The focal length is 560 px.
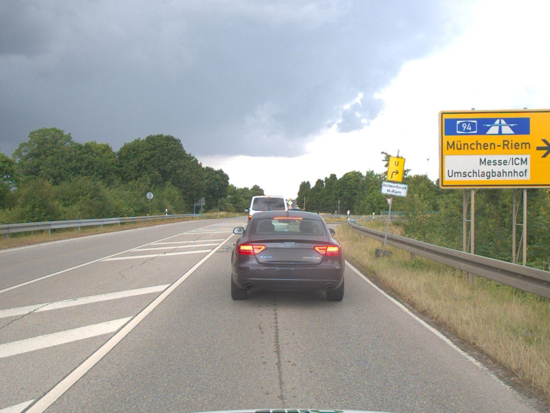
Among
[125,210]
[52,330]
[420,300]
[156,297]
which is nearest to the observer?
[52,330]

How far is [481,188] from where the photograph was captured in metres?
11.5

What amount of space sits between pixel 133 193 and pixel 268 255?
139 feet

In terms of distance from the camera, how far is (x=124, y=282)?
10862 mm

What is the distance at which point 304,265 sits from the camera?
314 inches

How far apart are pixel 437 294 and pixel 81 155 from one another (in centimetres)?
7125

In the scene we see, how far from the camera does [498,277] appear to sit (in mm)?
7917

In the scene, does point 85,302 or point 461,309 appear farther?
point 85,302

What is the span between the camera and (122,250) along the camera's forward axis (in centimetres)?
1841

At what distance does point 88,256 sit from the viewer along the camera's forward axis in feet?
53.1

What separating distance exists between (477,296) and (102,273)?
7.81 metres

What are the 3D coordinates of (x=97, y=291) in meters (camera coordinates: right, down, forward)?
(-3.09, 1.41, 9.63)

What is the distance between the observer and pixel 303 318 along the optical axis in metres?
7.64

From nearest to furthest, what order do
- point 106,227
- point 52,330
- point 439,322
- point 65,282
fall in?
1. point 52,330
2. point 439,322
3. point 65,282
4. point 106,227

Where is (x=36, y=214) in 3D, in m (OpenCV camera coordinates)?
(-11.73, 0.40, 27.19)

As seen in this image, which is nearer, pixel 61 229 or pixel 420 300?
pixel 420 300

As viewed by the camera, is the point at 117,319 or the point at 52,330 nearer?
the point at 52,330

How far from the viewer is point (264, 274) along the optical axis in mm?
7911

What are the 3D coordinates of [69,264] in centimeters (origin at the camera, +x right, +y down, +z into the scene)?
(-521, 139, 1400)

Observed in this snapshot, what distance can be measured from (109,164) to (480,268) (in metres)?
73.0

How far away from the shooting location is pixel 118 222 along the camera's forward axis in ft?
116

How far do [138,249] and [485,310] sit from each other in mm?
14376

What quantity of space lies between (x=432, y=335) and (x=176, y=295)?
4405 mm
